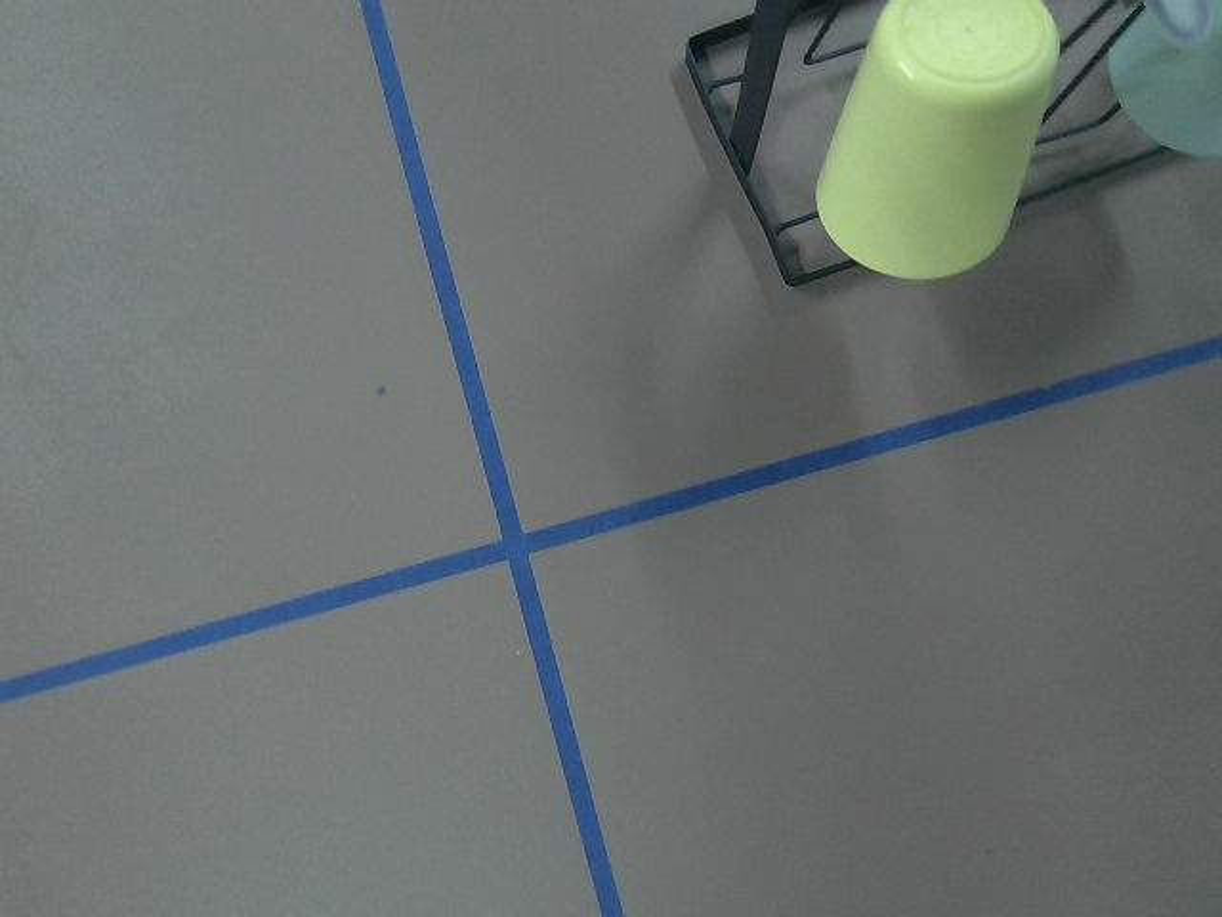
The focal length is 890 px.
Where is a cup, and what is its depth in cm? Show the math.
Location: (930, 148)
Edge pixels: (849, 99), (1030, 159)
Size in the image = sqrt((1030 - 849)^2 + (159 - 99)^2) = 191 px
Real size: about 6.4 cm
Depth = focal length * real size / size in the image = 890 * 6.4 / 191 = 29.8 cm
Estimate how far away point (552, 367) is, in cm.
43.8
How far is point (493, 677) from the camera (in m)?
0.426
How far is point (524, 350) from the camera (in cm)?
43.9
